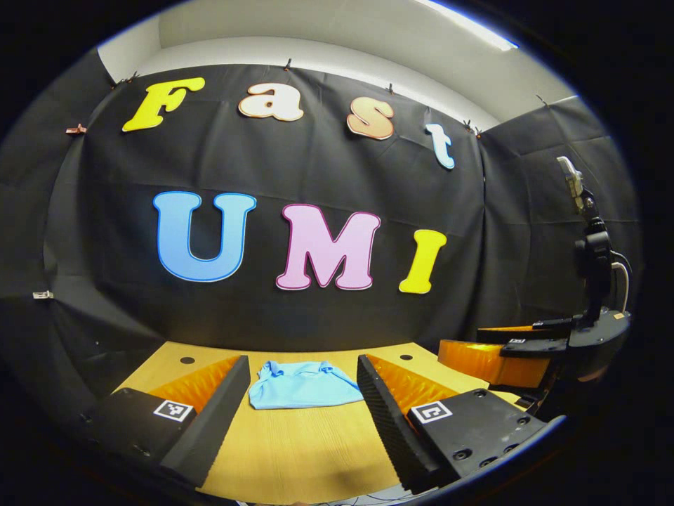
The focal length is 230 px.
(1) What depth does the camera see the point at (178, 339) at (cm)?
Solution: 62.6 centimetres.
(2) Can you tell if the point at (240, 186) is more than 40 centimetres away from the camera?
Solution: Yes.
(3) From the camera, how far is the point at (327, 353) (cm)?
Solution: 79.7 centimetres.
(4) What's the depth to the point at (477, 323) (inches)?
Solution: 34.3 inches.
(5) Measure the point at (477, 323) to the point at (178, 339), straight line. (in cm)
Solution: 127.2 centimetres.
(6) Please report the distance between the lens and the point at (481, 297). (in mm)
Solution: 883 millimetres.
